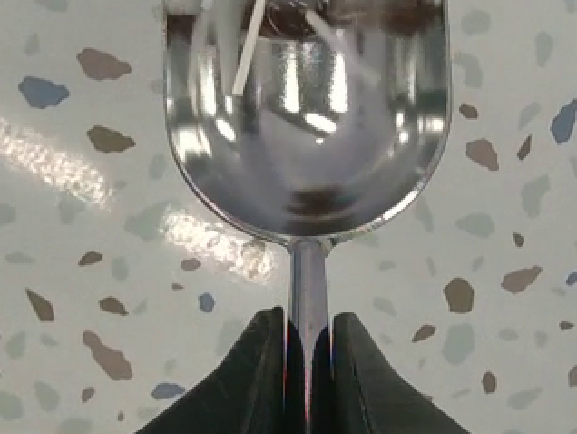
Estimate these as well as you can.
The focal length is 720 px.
* **further back: the scoop at pixel (302, 62) or the point at (151, 164):** point at (151, 164)
* **dist the point at (398, 240) to the scoop at pixel (302, 62) (millimetres):** 215
* **the point at (117, 331) distance from viewpoint (millimetres):** 330
* **the point at (173, 204) / the point at (331, 86) distance (millimetres):** 189
* **3D dist the point at (570, 35) to the point at (117, 331) (millimetres):** 250
* **the point at (331, 86) depth value (millimetres):** 138
* **sensor-to-point at (570, 35) distance (millimetres):** 328
